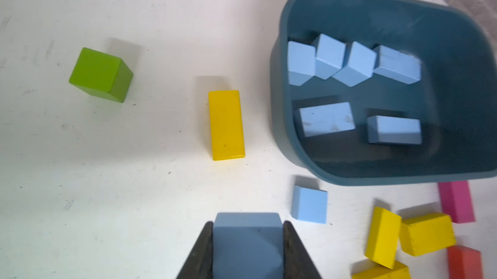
- front-most of the yellow block located at (227, 141), the yellow brick located at (384, 227): the yellow block
- width (the yellow block located at (227, 141)): 0.027 m
- the yellow block located at (227, 141) measured length: 0.056 m
- the blue block located at (247, 234) camera distance: 0.080 m
